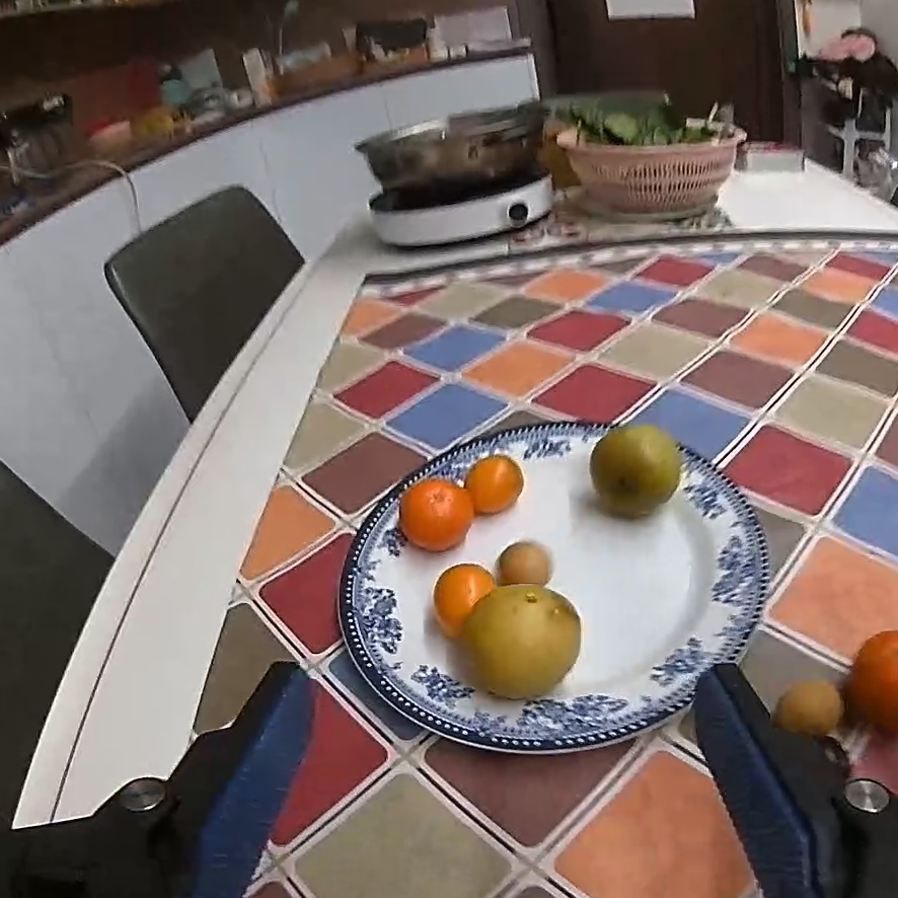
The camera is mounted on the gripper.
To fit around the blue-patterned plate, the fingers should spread twenty-one centimetres.
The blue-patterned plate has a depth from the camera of thirty centimetres.
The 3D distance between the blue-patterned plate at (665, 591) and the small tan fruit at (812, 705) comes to ten centimetres.
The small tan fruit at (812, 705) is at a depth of twenty-two centimetres.
